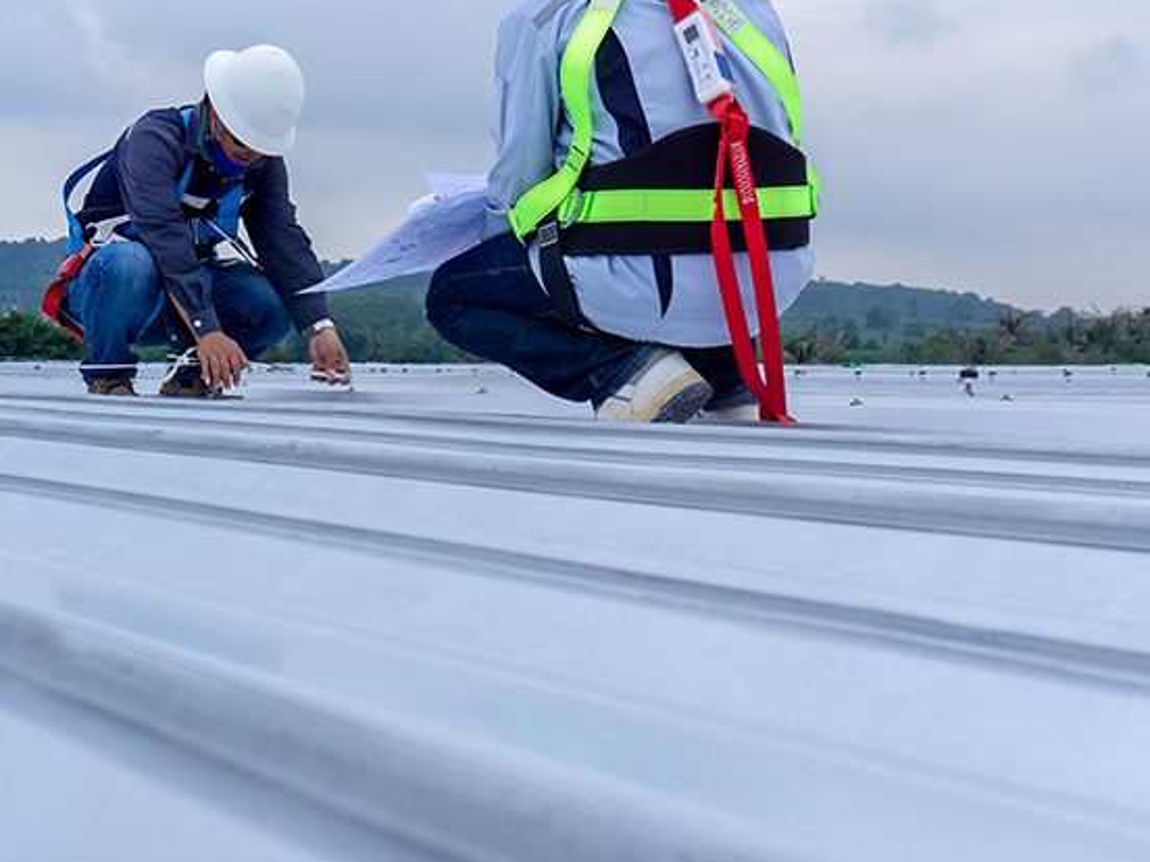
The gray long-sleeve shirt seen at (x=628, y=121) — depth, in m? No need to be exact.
4.5 m.

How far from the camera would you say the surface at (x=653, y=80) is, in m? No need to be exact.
4.5 m.

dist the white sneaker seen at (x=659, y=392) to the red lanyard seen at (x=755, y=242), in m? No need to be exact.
0.3 m.

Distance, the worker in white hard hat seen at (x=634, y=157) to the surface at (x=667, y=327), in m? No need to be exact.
0.3 m.

